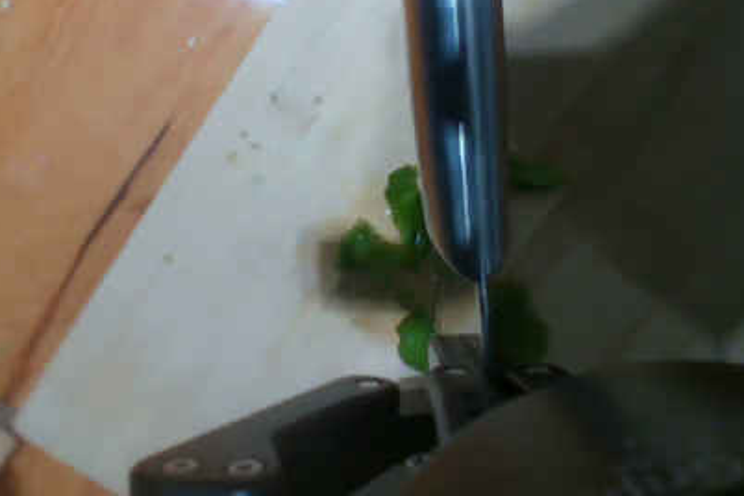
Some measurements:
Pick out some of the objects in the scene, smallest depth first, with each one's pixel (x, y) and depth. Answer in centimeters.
- green leafy vegetable piece: [404, 198]; 31.5 cm
- green leafy vegetable piece: [526, 174]; 31.8 cm
- green leafy vegetable piece: [519, 330]; 32.3 cm
- green leafy vegetable piece: [363, 252]; 32.6 cm
- green leafy vegetable piece: [415, 332]; 33.1 cm

